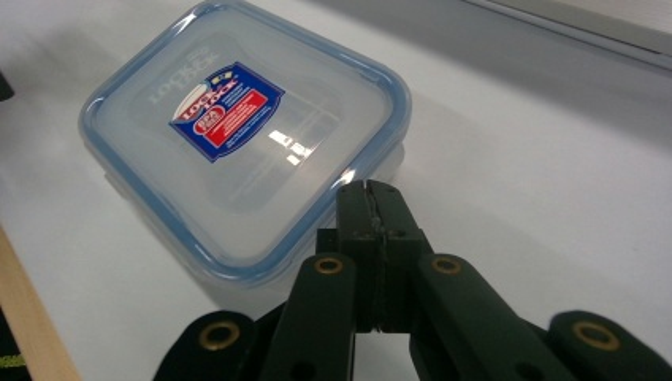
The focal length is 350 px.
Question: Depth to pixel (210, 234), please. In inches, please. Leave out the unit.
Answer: 4.3

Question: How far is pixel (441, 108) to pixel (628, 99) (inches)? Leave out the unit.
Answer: 3.2

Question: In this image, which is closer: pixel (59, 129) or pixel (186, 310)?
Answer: pixel (186, 310)

